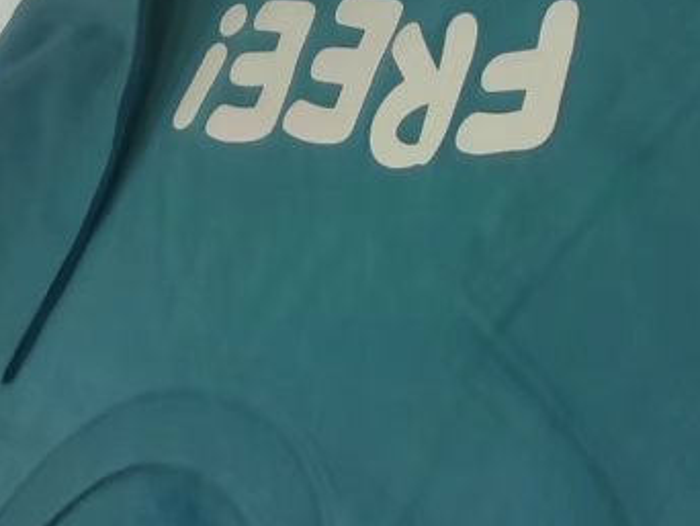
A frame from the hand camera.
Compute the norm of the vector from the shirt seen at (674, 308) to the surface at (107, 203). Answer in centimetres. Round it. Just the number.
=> 25
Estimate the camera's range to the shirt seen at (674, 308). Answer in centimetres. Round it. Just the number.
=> 29
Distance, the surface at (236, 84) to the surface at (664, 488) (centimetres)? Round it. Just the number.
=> 23
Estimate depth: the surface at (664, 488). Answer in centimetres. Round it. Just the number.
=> 28
